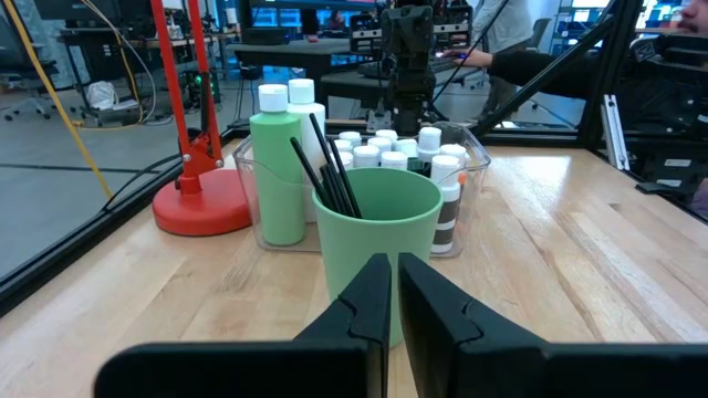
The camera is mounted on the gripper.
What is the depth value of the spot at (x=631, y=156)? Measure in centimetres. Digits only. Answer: 71.8
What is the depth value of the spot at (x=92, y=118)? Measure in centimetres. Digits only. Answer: 389.6
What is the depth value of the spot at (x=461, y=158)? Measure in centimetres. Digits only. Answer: 37.7
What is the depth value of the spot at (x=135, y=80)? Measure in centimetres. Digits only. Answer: 379.9
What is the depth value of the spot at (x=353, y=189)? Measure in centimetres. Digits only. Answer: 27.6
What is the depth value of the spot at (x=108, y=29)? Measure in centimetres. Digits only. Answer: 345.7
